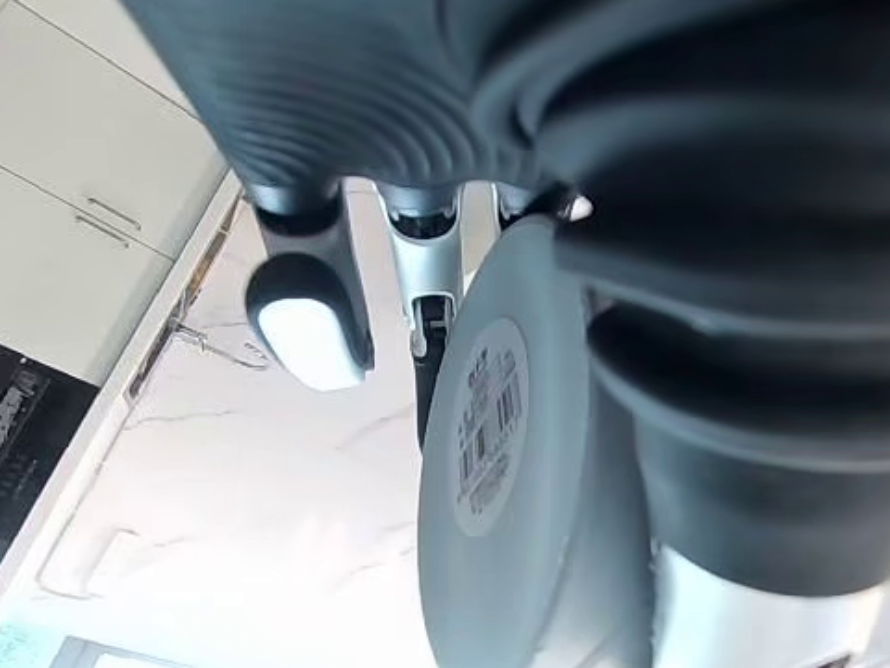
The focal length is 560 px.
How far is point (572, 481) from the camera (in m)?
0.073
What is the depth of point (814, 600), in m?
0.066
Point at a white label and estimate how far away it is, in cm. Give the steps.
Location: (495, 392)
Edge pixels: (478, 535), (499, 319)
Span in pixels = sqrt((499 - 478)^2 + (535 - 319)^2) = 217 px
True span: about 3.7 cm
Distance from the camera = focal length * true span / span in pixels = 560 * 3.7 / 217 = 9.5 cm
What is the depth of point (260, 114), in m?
0.071
